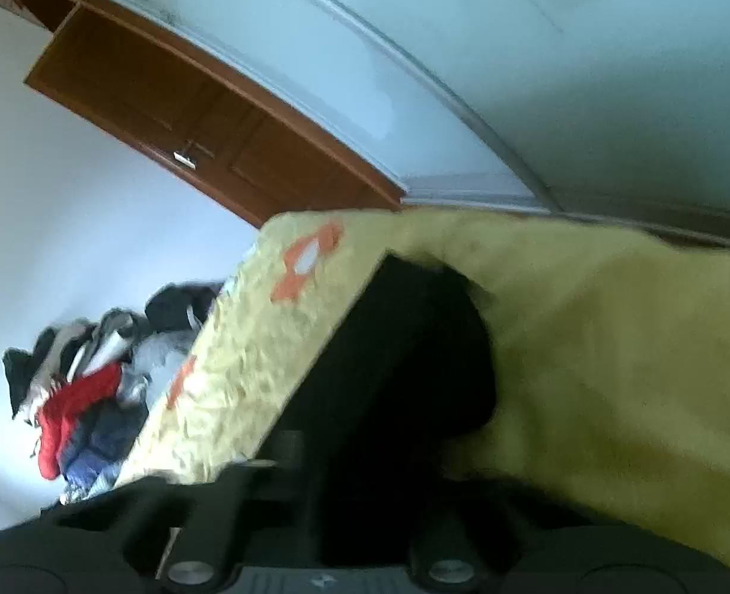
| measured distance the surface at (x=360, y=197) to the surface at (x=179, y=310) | 1.14 metres |
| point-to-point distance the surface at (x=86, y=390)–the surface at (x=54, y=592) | 2.11 metres |
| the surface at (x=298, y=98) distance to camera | 1.24 metres |
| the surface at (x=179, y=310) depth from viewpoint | 2.16 metres |
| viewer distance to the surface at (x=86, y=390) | 1.71 metres |
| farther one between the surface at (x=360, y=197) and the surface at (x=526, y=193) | the surface at (x=360, y=197) |
